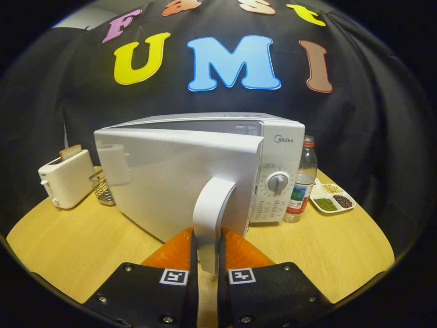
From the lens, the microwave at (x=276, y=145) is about 0.232 metres away.
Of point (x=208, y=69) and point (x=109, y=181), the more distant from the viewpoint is point (x=208, y=69).
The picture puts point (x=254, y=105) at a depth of 0.539 metres.
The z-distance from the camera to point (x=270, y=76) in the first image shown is 0.481 metres.
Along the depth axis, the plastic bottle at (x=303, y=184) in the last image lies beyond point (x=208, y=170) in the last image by 0.152 metres.
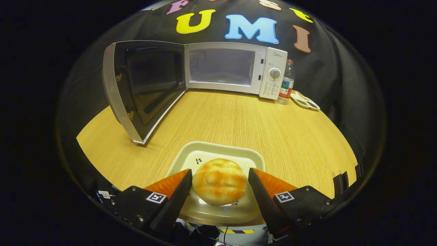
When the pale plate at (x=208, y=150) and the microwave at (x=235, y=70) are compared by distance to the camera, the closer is the pale plate.
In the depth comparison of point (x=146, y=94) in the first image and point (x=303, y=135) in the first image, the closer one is point (x=303, y=135) in the first image.
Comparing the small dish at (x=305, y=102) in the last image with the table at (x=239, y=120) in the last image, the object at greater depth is the small dish.
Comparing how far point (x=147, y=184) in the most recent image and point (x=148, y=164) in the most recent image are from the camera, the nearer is point (x=147, y=184) in the most recent image.
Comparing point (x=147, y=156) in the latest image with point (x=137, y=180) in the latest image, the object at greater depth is point (x=147, y=156) in the latest image.
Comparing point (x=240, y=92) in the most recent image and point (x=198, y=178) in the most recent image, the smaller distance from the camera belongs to point (x=198, y=178) in the most recent image.
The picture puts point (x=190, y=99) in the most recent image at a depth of 0.393 metres.
